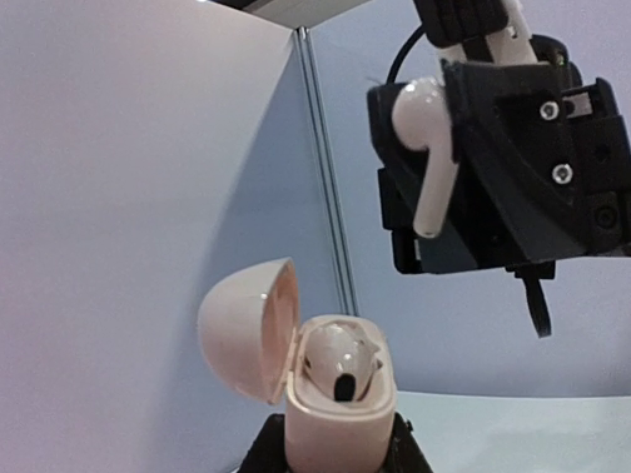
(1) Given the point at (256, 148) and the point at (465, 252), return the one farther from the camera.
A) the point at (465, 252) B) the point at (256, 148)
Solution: B) the point at (256, 148)
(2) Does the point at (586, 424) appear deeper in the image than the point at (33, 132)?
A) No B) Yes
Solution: B) Yes
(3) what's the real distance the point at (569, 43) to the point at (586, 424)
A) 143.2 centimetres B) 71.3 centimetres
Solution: B) 71.3 centimetres
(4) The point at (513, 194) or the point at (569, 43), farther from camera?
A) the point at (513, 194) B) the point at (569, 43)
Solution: B) the point at (569, 43)
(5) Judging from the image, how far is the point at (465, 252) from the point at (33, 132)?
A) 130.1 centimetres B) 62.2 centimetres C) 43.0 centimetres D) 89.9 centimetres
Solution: B) 62.2 centimetres
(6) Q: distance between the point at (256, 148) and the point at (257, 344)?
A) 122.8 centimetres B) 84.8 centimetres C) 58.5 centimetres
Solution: B) 84.8 centimetres
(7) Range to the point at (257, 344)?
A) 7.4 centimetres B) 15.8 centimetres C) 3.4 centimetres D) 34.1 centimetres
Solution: A) 7.4 centimetres
